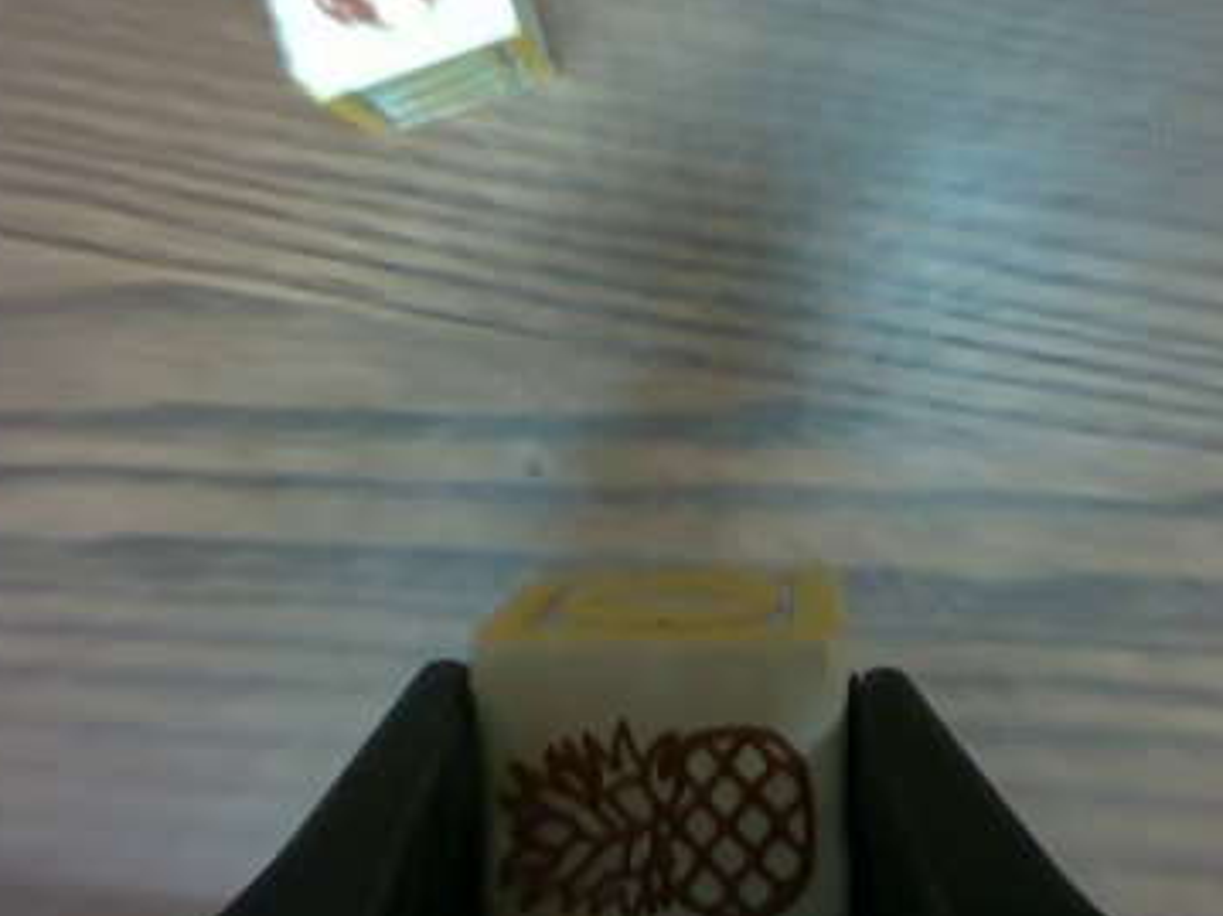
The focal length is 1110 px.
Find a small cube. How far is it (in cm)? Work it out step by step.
Position in the image: (655, 679)
Edges: (485, 754), (843, 754)
Size in the image = 843 − 485 = 358 px
True size ≈ 2.7 cm
Distance from the camera = focal length × true size / size in the image = 1110 × 2.7 / 358 = 8.4 cm
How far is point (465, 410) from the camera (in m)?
0.172
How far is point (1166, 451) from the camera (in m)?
0.168
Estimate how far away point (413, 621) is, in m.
0.173
